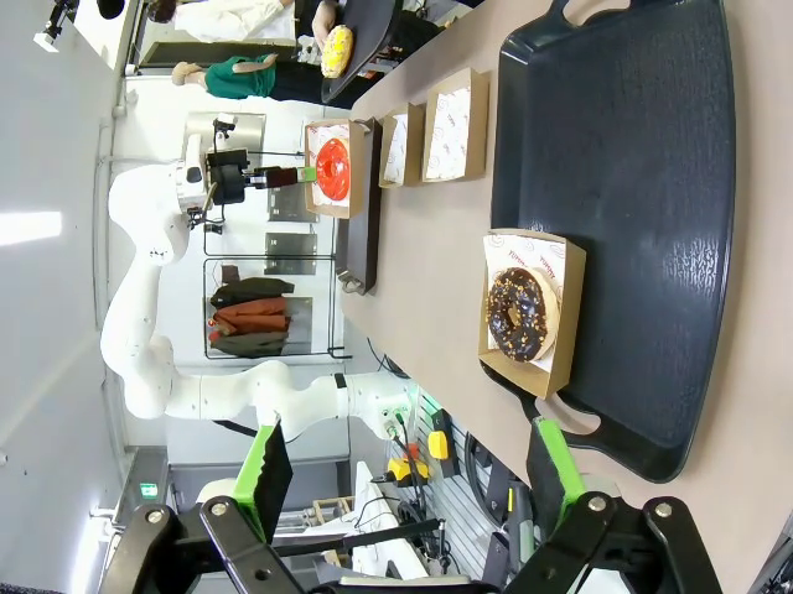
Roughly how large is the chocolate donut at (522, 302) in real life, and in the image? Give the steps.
Physical span ≈ 8.9 cm
Edge pixels: (523, 269), (523, 361)
Span in pixels = 361 - 269 = 92 px
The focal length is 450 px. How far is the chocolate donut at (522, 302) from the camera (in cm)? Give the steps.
Distance from the camera = focal length * physical span / span in pixels = 450 * 8.9 / 92 = 43.5 cm
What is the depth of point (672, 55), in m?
0.26
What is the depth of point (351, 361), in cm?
438.9
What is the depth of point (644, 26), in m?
0.28
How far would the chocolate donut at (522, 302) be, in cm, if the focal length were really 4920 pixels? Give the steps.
Distance from the camera = focal length * physical span / span in pixels = 4920 * 8.9 / 92 = 476.0 cm
